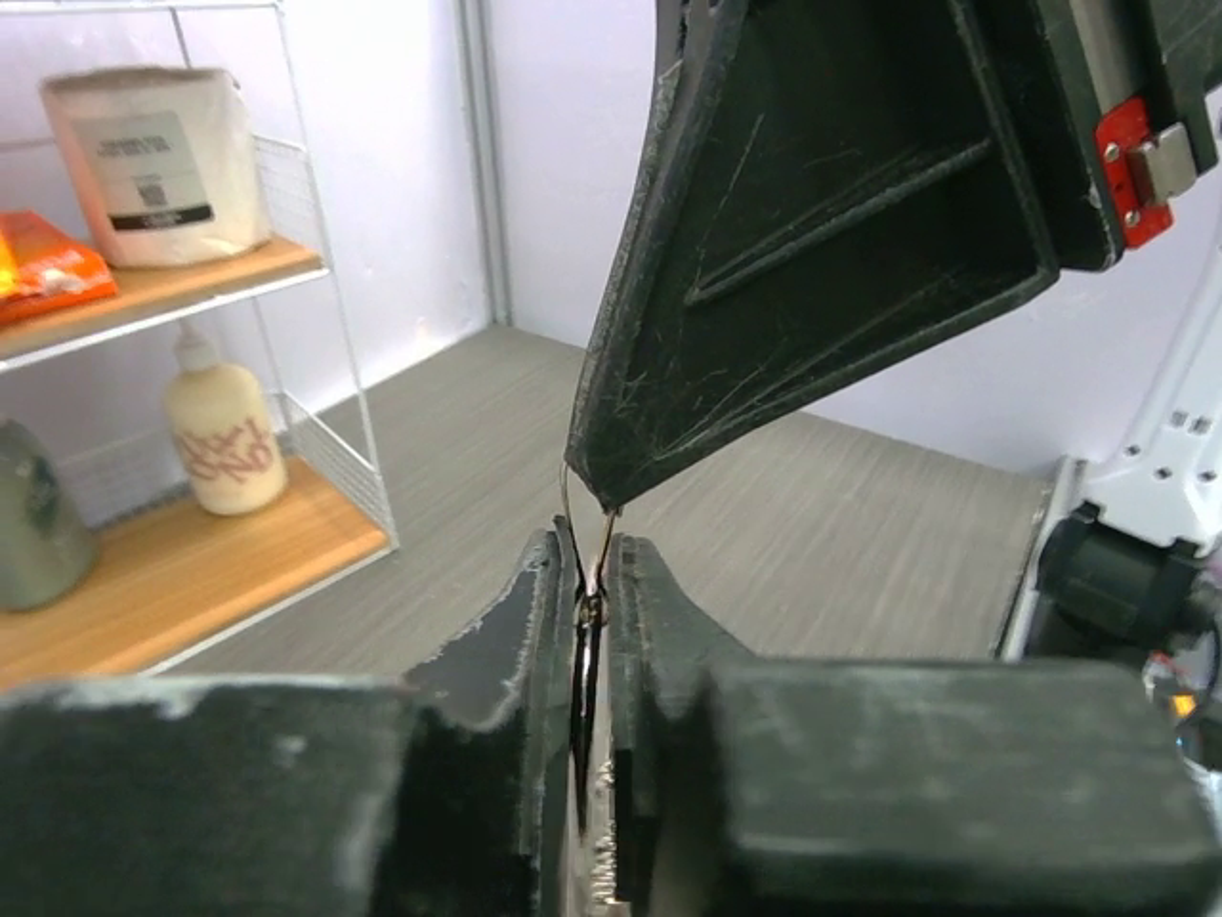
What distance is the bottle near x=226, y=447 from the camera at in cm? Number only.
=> 61.6
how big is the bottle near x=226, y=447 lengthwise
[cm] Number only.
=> 16.1
